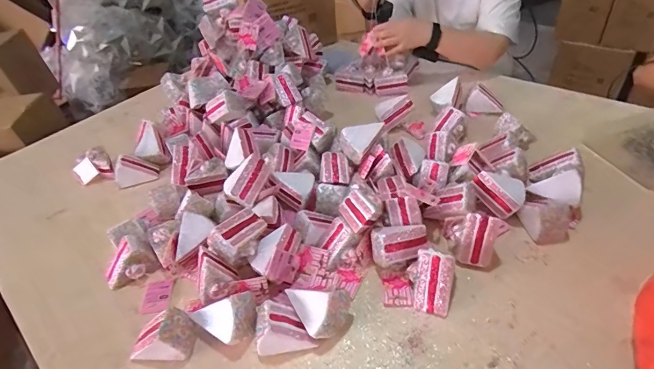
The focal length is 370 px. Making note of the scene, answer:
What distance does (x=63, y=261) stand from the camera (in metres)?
0.824

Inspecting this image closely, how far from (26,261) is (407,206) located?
2.752 ft

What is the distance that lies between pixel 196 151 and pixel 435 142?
53.8 centimetres

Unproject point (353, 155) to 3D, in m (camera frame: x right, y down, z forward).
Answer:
(0.055, -0.061, 0.773)

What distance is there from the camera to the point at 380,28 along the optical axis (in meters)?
1.110

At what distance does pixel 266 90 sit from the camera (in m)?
0.972

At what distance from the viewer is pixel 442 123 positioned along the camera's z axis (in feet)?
2.987

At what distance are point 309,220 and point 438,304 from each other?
0.253m

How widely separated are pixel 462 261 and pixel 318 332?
264 mm

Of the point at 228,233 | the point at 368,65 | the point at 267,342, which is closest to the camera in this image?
the point at 267,342

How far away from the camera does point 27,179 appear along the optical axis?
100.1 cm

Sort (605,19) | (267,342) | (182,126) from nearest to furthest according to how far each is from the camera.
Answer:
(267,342)
(182,126)
(605,19)

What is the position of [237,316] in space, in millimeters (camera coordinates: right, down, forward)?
(-130, 191, 541)

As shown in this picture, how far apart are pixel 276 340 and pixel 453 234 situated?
335mm

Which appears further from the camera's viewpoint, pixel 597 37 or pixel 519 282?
pixel 597 37

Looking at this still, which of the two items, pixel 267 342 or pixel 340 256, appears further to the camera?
pixel 340 256

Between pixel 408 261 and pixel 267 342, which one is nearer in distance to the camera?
pixel 267 342

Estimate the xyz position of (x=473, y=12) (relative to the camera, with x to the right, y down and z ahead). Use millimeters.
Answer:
(477, -559, 1213)

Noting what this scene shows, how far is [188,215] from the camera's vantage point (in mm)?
703

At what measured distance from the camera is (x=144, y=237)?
0.720 metres

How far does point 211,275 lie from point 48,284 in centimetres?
47.0

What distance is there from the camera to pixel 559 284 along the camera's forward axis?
0.593 m

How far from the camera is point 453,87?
986 mm
